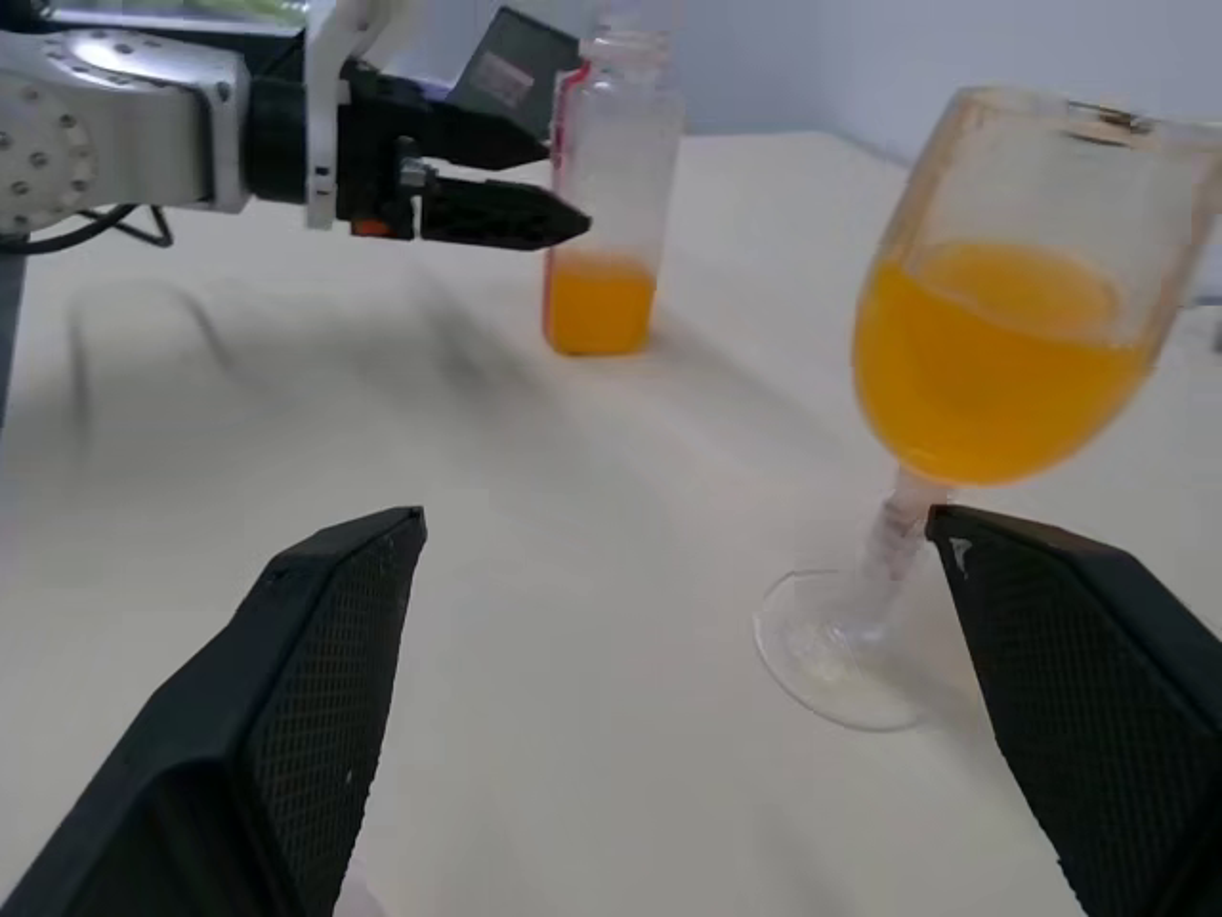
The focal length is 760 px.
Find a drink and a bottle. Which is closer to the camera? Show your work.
Drink: at (990, 367), depth ≈ 17.0 cm
Bottle: at (617, 128), depth ≈ 32.7 cm
Comparison: 17.0 < 32.7
Closer to the camera: drink
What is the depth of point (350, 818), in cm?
7.5
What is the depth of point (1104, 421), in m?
0.17
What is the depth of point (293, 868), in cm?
6.4
